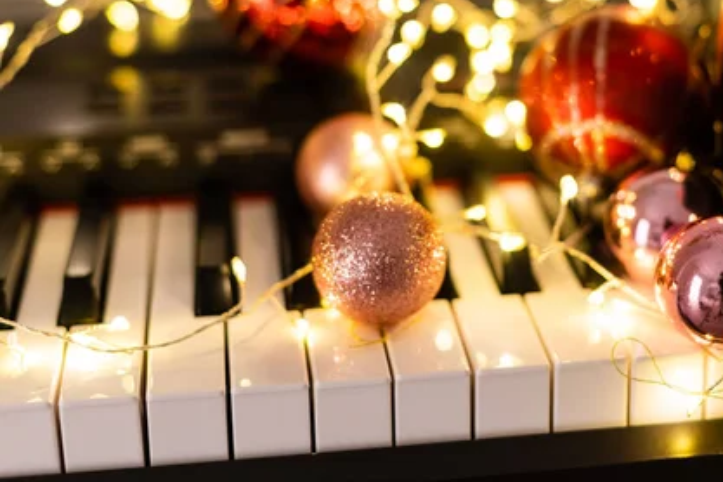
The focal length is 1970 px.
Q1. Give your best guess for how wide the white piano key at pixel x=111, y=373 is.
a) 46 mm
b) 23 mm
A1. b)

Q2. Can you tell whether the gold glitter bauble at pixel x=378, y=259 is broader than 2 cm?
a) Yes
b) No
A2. a)

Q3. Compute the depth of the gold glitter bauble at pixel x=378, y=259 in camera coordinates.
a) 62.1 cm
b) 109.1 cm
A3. a)

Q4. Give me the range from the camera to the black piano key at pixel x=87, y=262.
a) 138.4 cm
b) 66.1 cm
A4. b)

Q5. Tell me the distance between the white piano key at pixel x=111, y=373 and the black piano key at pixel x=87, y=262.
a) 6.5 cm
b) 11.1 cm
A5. a)

